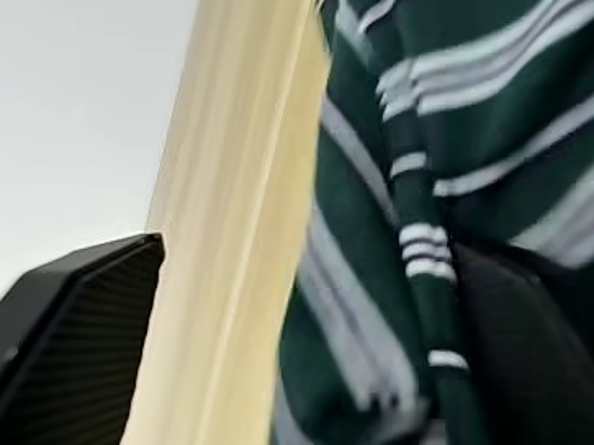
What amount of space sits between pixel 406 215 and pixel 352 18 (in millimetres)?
54

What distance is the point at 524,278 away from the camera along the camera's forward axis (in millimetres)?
68

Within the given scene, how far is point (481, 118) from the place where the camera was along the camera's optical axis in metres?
0.091

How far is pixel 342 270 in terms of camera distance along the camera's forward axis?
0.102m

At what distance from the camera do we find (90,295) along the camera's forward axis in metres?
0.070

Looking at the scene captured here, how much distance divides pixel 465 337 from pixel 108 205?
49.9cm

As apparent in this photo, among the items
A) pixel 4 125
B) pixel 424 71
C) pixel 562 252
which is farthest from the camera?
pixel 4 125

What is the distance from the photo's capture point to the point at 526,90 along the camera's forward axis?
0.290 ft

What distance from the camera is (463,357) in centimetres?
8.1

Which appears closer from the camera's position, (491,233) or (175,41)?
(491,233)

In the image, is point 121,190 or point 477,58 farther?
point 121,190

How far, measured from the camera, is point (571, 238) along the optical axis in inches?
2.97

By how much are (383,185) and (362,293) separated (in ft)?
0.083

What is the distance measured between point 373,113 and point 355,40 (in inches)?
0.79

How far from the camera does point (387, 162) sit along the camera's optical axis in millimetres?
108

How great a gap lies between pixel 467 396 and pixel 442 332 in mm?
10

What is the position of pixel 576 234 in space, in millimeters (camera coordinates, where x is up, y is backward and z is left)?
(-2, -75, -42)

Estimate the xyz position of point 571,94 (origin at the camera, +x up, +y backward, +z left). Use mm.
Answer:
(22, -82, -46)

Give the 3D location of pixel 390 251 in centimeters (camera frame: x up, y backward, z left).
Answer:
(-0.6, -10.0, -1.9)

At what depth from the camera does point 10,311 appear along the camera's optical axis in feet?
0.211

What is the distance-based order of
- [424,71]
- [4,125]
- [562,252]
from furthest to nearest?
[4,125] → [424,71] → [562,252]

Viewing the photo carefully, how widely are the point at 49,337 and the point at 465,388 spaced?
61mm

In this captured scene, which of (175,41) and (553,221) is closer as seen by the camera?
(553,221)
